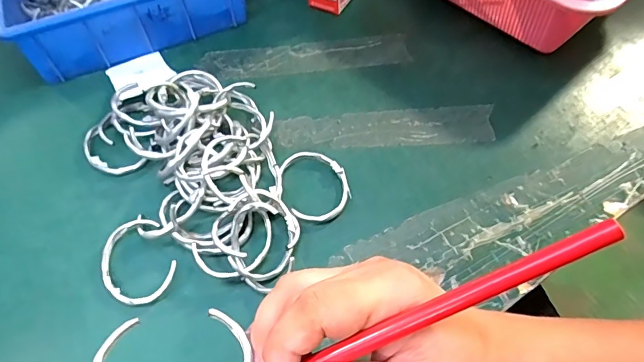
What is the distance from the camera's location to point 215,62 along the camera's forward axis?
0.45 metres

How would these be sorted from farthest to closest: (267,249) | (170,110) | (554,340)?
(170,110)
(267,249)
(554,340)

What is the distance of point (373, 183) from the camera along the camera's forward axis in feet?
1.22

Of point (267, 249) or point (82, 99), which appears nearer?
point (267, 249)

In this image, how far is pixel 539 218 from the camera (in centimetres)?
35.3

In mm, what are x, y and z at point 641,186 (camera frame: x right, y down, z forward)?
(268, 5, 366)

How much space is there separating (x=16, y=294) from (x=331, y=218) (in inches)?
9.77

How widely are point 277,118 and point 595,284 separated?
39.74 inches

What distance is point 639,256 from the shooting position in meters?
1.10

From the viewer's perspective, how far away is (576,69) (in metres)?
0.44

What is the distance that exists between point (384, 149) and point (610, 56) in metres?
0.27

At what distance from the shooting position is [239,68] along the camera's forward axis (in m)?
0.45

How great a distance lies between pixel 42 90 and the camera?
44.1 cm

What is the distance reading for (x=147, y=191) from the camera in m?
0.37

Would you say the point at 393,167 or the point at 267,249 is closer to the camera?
the point at 267,249

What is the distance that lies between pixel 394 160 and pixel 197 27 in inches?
10.10

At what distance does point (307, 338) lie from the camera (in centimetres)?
17.0

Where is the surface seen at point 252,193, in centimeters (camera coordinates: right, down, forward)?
(-5.2, 1.0, 32.2)

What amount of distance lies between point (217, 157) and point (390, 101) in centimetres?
17.9

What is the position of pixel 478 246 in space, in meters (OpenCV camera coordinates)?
(0.123, 0.051, 0.339)

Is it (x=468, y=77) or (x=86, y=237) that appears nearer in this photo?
(x=86, y=237)

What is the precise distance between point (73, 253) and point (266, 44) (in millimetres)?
279

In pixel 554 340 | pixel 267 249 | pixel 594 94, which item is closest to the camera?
pixel 554 340
